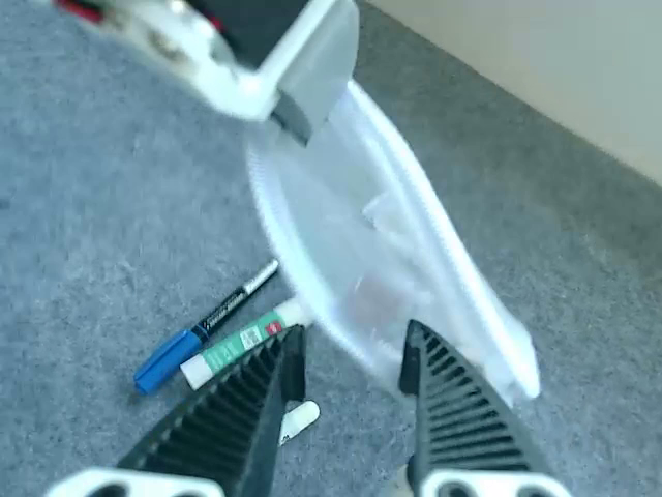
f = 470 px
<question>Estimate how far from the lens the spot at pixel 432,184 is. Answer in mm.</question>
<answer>368</answer>
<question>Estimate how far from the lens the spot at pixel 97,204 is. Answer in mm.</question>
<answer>322</answer>
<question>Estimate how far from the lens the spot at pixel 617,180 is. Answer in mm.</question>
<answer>394</answer>
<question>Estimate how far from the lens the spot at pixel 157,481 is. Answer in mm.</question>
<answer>72</answer>
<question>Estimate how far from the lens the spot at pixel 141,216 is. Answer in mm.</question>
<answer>320</answer>
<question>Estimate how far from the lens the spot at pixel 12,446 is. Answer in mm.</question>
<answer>230</answer>
